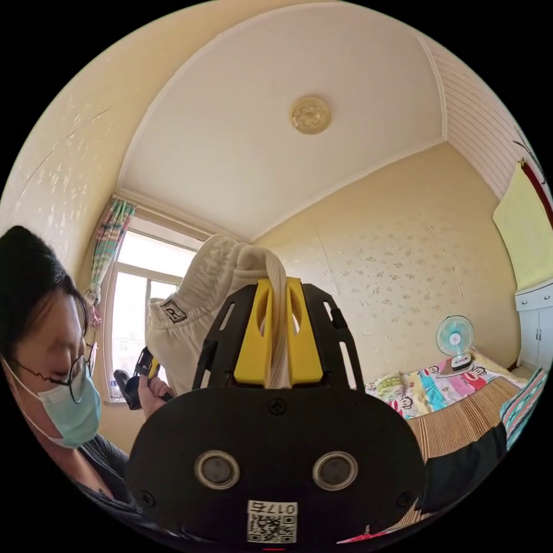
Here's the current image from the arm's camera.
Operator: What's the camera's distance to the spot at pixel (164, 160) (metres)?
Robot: 1.192 m.
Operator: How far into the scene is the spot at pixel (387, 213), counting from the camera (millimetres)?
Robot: 1557 mm.
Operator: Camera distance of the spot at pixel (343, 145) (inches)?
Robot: 54.7 in.
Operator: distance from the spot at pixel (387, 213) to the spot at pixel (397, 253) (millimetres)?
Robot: 507 mm.
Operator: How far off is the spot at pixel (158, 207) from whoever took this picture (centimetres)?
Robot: 166.3 cm.
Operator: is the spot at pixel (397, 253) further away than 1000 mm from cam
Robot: Yes.
